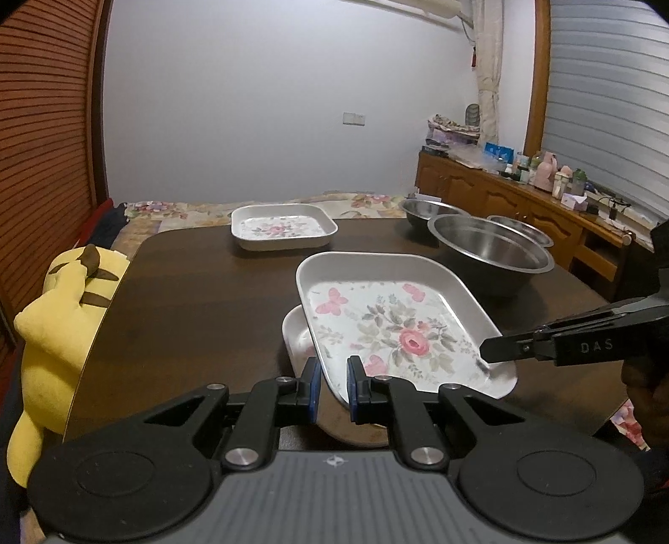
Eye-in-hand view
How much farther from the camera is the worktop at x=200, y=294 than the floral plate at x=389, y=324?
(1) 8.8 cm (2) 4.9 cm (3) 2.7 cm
(1) 8.8 cm

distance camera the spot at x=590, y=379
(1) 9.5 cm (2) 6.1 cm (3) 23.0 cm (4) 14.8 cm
(3) 23.0 cm

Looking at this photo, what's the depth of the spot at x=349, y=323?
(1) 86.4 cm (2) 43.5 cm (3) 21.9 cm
(3) 21.9 cm

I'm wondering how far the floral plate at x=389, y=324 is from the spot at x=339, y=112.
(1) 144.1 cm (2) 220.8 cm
(2) 220.8 cm

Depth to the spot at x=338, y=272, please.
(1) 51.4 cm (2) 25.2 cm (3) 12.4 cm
(2) 25.2 cm

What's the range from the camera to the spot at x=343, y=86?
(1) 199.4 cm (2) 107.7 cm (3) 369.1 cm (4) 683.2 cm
(1) 199.4 cm

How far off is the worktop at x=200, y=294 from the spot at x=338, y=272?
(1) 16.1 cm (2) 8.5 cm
(1) 16.1 cm

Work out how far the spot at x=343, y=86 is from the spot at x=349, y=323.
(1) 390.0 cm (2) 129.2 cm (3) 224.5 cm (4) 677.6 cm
(3) 224.5 cm

